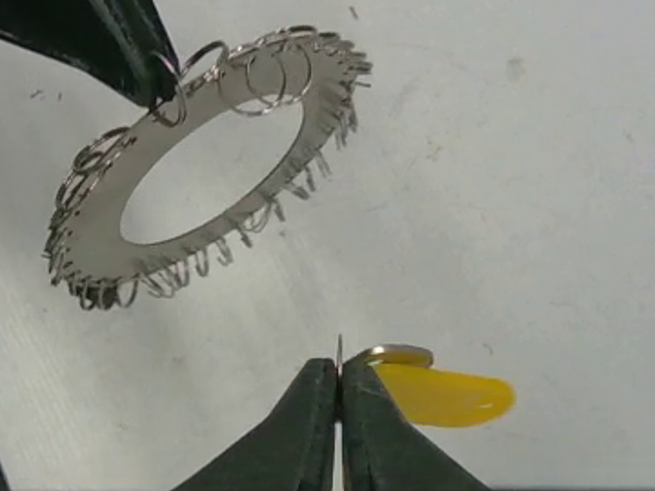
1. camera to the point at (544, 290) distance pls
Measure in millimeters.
Approximately 497 millimetres.
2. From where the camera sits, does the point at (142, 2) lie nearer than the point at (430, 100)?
Yes.
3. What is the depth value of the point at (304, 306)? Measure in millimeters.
482 millimetres or so.
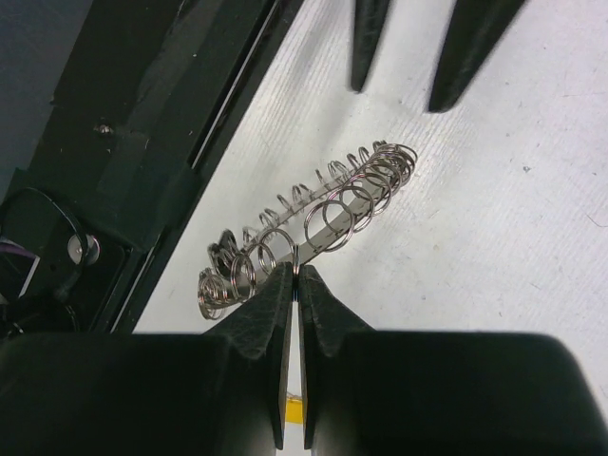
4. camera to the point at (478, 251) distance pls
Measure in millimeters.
Approximately 305 millimetres.
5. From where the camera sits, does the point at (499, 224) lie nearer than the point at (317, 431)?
No.
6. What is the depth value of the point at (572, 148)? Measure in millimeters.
291 millimetres or so.
